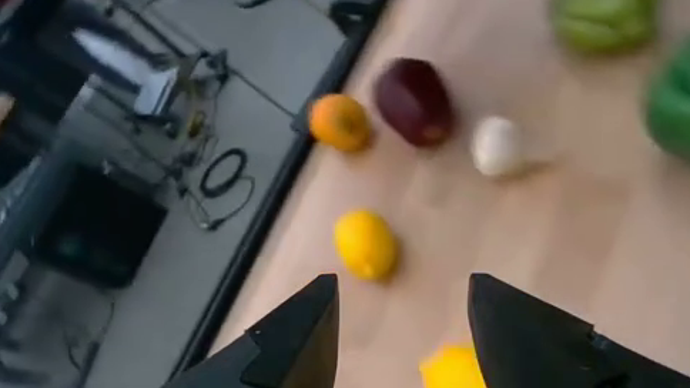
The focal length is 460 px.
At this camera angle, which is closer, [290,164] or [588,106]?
[588,106]

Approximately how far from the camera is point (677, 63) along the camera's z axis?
0.879 ft

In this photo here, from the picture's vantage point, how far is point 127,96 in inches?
127.36

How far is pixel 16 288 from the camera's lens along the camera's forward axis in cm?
256.8

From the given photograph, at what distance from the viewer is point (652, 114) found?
0.28 metres

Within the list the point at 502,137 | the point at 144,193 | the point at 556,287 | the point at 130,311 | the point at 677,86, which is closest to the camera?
the point at 677,86

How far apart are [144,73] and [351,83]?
316.7 cm

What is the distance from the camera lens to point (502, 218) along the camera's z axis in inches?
14.51

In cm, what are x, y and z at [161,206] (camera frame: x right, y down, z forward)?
(-101.5, 7.0, 259.9)

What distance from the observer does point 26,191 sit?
7.544 feet

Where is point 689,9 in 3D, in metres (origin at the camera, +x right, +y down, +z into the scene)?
(0.276, -0.148, 0.366)

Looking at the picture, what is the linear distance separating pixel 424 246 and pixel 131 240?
2397mm

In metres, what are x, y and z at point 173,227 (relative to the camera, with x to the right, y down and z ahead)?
(-0.913, 0.181, 2.483)

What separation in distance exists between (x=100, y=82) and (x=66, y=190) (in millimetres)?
1132

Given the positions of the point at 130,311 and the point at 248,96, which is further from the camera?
the point at 248,96

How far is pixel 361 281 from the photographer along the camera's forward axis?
42.0cm

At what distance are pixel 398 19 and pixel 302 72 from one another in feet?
6.60

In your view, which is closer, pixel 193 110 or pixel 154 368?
pixel 154 368

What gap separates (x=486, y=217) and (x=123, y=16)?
11.516 feet

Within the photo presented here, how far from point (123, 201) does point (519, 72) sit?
7.880ft

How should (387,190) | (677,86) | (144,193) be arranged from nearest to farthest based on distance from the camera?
(677,86) → (387,190) → (144,193)

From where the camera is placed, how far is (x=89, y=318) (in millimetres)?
2529

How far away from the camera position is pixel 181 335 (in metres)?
1.97
